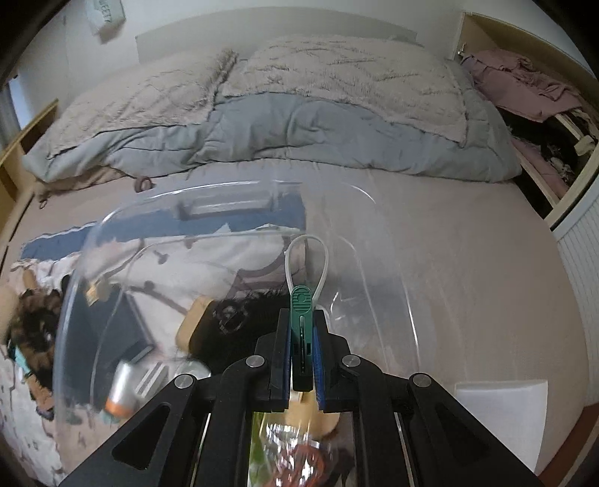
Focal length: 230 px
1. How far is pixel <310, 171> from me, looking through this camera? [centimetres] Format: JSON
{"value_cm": 50.0}
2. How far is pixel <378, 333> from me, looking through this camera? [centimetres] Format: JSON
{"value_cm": 30.7}
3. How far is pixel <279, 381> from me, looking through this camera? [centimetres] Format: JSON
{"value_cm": 6.9}
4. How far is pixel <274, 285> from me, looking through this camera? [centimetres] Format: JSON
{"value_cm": 31.4}
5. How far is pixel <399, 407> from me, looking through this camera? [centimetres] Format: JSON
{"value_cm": 6.1}
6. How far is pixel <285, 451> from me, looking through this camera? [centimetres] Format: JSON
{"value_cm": 16.1}
